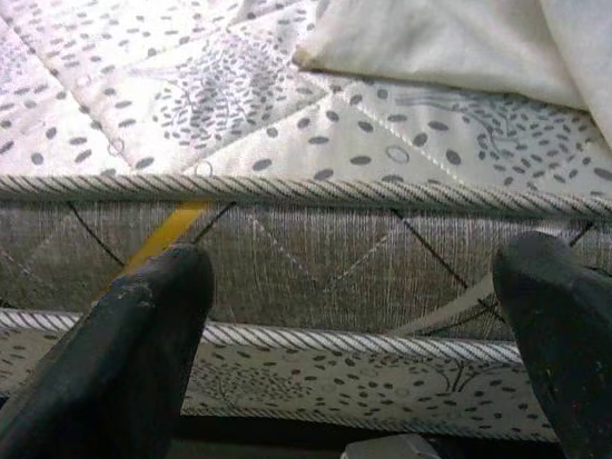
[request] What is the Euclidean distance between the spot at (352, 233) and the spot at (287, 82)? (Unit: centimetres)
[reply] 9.6 centimetres
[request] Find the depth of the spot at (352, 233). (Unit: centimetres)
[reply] 17.6 centimetres
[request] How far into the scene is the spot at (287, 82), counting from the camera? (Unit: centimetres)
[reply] 22.8 centimetres
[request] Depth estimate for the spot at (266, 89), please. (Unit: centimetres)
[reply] 22.5 centimetres
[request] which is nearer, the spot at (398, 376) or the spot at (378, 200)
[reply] The spot at (378, 200)
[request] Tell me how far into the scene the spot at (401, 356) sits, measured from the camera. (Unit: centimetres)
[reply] 20.2 centimetres
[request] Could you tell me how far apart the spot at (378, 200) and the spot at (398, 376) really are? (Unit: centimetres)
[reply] 10.3 centimetres
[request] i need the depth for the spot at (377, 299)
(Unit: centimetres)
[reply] 18.4 centimetres
